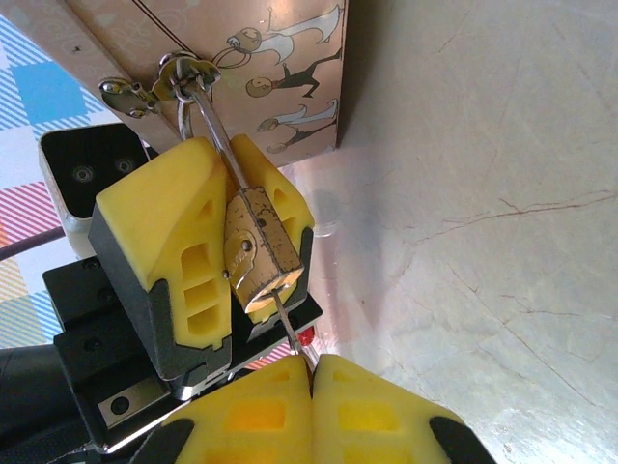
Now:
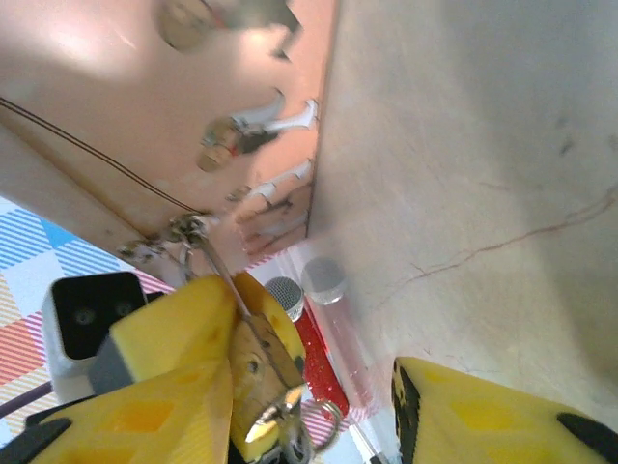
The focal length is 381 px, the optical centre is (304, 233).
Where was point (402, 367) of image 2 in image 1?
on the gripper
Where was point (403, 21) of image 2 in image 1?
out of view
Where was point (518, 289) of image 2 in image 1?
out of view
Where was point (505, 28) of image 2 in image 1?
out of view
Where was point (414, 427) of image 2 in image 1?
on the gripper
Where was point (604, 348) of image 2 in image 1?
out of view
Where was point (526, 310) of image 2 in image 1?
out of view
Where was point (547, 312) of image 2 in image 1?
out of view
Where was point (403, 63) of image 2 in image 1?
out of view
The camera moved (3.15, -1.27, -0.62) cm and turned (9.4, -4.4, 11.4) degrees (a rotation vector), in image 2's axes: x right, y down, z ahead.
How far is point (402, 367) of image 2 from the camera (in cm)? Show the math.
Same point in image 1: it moves with the camera, so can't triangulate
Depth ~ 8.2 cm
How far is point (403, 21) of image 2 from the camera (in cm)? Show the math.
Same point in image 1: out of view, so can't triangulate
Depth ~ 6.7 cm
